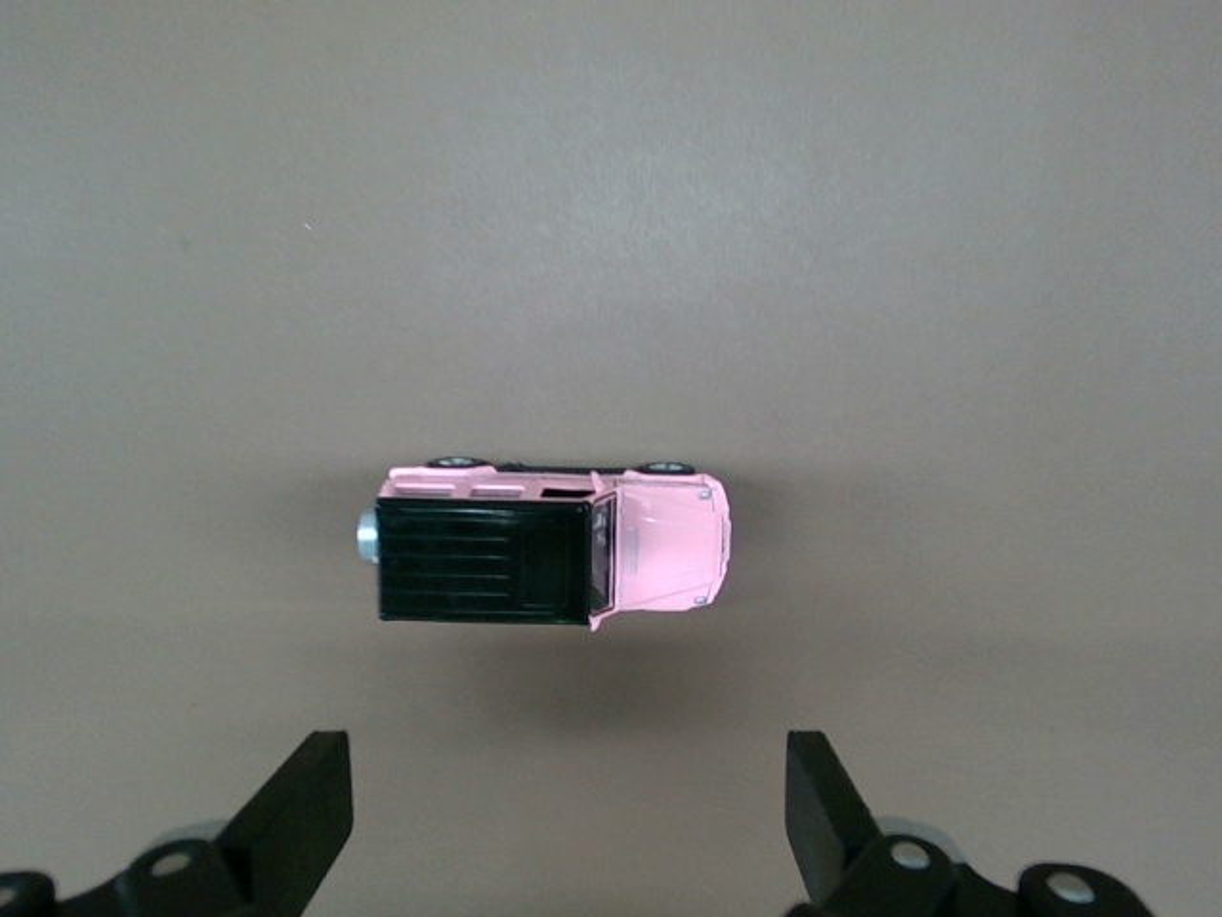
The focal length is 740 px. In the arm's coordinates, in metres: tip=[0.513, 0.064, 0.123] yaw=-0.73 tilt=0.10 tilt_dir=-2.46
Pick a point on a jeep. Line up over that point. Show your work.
Jeep: at (556, 547)
Spot straight below the gripper: (590, 604)
Error right in the picture ≈ -0.010 m
Error up in the picture ≈ 0.020 m
Picture right, in the arm's axes = (cos(yaw), sin(yaw)) = (cos(-0.73), sin(-0.73)) = (0.745, -0.667)
Picture up, in the arm's axes = (-sin(yaw), cos(yaw)) = (0.667, 0.745)
Move = error right × picture right + error up × picture up = -0.010 × (0.745, -0.667) + 0.020 × (0.667, 0.745) = (0.006, 0.022) m
Goal = tip + move = (0.513, 0.064) + (0.006, 0.022) = (0.519, 0.086) m
Length of the move = √(0.006² + 0.022²) = 0.023 m
Lined up before moving (within 0.02 m)? 0.023 ≥ 0.02, so no
